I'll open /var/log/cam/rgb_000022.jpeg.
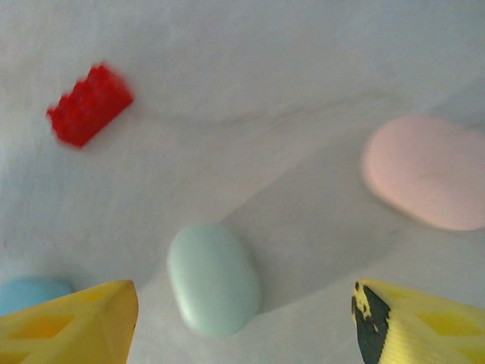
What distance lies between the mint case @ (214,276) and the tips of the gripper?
62 mm

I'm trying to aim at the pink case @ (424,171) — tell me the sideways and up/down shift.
Right 77 mm and up 22 mm

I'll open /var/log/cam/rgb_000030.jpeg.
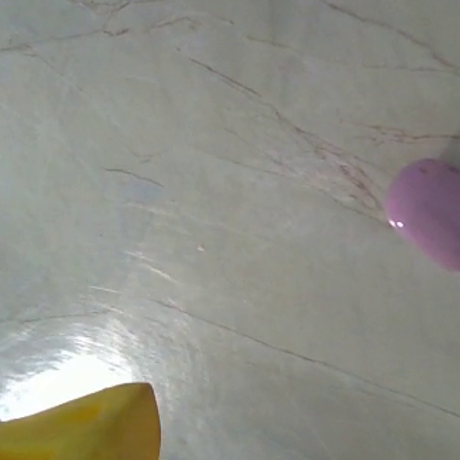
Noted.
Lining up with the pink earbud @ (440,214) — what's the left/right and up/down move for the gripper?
Right 21 mm and up 27 mm

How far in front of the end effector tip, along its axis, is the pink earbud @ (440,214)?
19 mm

